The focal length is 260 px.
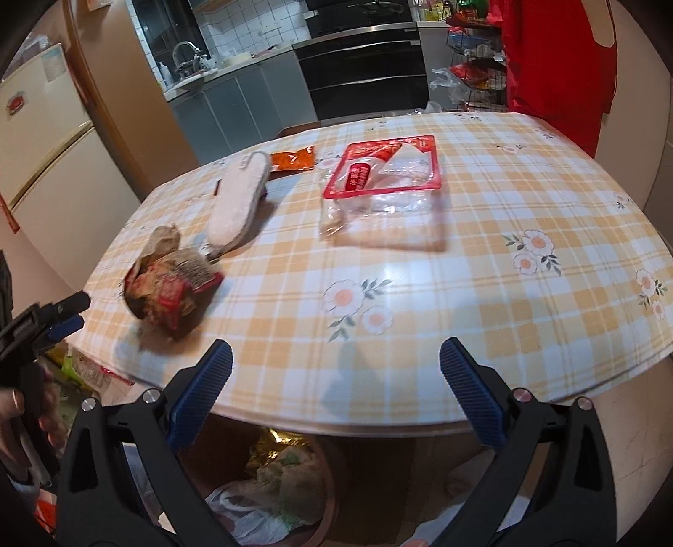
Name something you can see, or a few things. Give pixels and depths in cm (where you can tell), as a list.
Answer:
- brown trash bin (269, 492)
- table (463, 295): 20.3 cm
- white fuzzy insole (237, 206): 31.9 cm
- black oven (361, 67): 144.9 cm
- small red-orange sachet (292, 160): 44.0 cm

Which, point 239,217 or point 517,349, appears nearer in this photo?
point 517,349

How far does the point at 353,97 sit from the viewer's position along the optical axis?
1.669 meters

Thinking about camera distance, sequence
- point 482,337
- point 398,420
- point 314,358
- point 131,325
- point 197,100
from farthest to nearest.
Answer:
point 197,100 → point 131,325 → point 314,358 → point 482,337 → point 398,420

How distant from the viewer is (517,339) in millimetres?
163

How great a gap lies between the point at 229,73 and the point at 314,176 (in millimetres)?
1561

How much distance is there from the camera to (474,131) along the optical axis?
392mm

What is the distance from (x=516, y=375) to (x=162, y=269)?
1.131 feet

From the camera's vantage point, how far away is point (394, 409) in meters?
0.161

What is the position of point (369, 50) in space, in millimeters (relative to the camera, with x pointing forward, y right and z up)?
(1320, 229, 1533)

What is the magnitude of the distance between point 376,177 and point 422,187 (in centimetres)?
8.5

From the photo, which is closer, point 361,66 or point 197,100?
point 197,100

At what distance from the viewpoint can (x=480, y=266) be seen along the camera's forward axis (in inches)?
8.47

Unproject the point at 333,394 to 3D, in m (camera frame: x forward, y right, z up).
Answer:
(0.179, -0.003, -0.094)

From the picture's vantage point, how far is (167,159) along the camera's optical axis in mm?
886

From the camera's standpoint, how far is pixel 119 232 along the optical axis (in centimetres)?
56.9

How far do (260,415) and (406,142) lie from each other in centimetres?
35.2

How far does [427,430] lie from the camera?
14.9 cm
